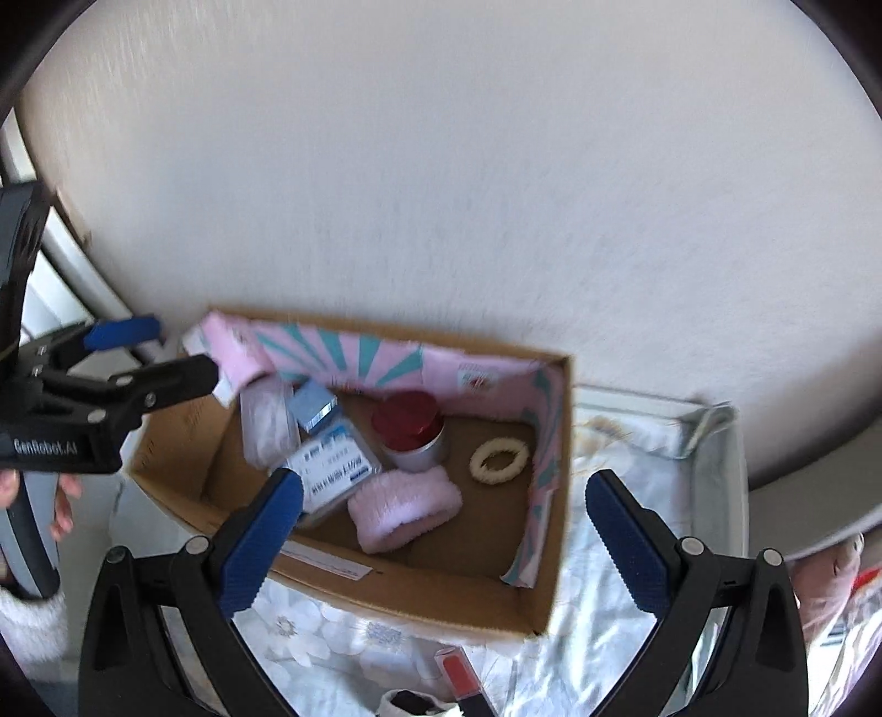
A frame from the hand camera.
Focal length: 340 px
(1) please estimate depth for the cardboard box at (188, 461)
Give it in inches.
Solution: 9
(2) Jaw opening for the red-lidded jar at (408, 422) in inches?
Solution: 2
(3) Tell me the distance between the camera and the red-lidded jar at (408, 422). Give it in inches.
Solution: 10
